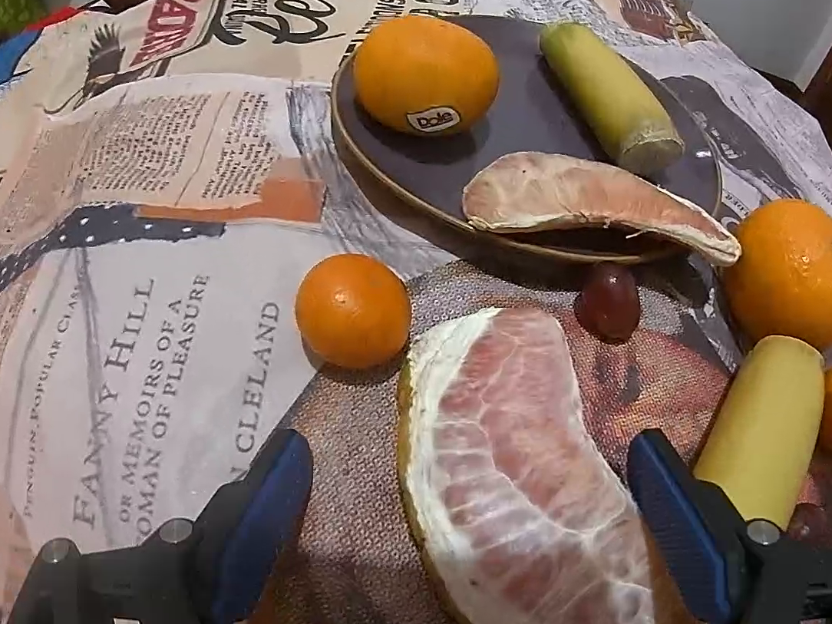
When adding a border on one side to centre the newspaper-print cloth near (87, 276), which side is left without a border, right or left? -> right
Cropping steadily from the left border, which object starts losing pixels first: the loose orange near (353, 311) or the dark red fruit near (609, 303)? -> the loose orange
After rotating the photo 90 degrees counterclockwise, is the dark red fruit near (609, 303) lower or higher than the loose orange near (353, 311)? -> higher
